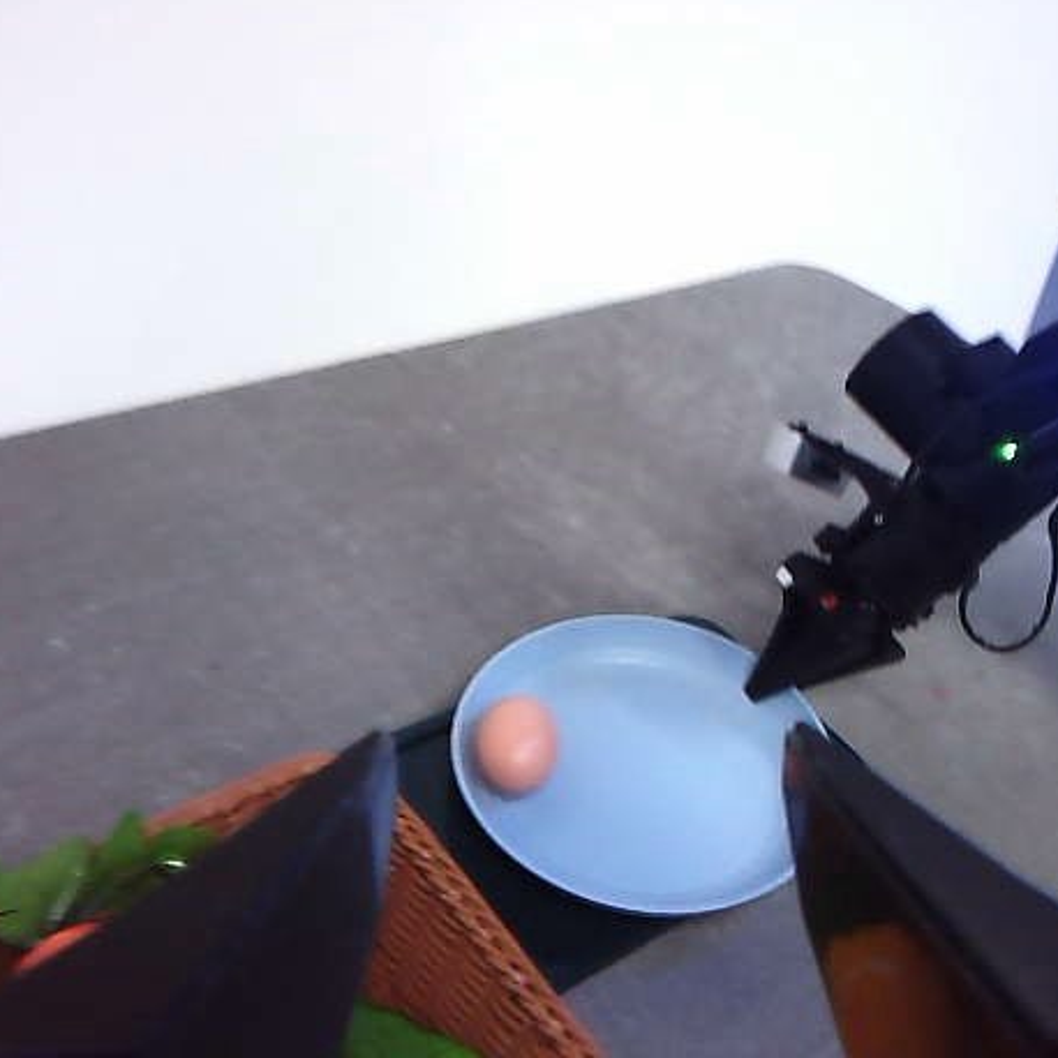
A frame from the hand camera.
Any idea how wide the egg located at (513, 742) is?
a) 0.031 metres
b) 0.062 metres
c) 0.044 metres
c
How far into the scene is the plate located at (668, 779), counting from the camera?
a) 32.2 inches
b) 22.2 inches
b
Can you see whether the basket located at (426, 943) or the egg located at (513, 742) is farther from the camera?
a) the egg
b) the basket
a
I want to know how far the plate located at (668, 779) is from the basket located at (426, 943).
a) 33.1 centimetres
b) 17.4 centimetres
b
